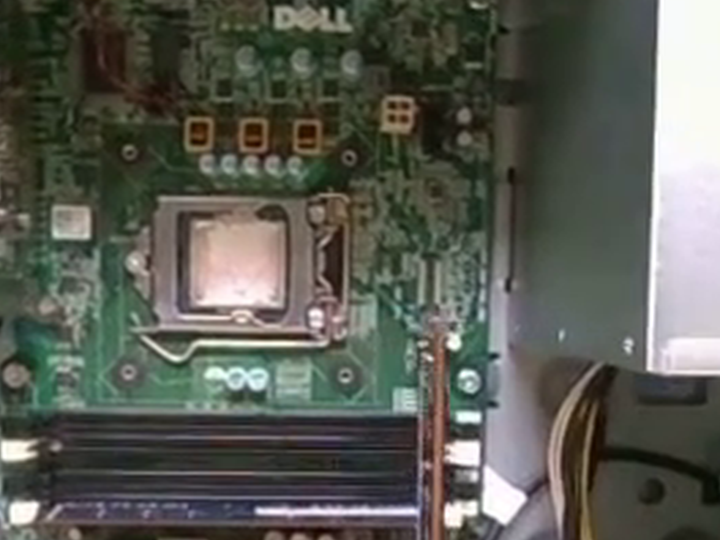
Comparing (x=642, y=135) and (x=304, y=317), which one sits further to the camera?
(x=304, y=317)

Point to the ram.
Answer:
[432, 530]

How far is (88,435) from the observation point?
1.193 ft

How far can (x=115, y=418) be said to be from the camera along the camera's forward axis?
0.364 m

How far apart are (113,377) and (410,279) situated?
0.357 feet

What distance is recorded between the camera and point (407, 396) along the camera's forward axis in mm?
378

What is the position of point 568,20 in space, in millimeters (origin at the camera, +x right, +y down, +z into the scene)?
(60, -71, 323)

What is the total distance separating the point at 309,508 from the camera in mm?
355

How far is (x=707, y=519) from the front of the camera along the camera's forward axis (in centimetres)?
39.4

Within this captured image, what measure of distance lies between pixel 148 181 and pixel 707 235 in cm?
20.1

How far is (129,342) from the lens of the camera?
37.2cm

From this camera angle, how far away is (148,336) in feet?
1.220

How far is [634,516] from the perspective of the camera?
392mm

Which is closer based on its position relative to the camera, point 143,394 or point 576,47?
point 576,47

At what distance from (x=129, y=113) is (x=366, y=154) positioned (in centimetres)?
8.2

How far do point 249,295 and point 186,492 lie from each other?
0.070 metres

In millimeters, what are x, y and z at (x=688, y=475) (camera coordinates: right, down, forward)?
(121, 76, 393)

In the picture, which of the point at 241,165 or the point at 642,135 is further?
the point at 241,165
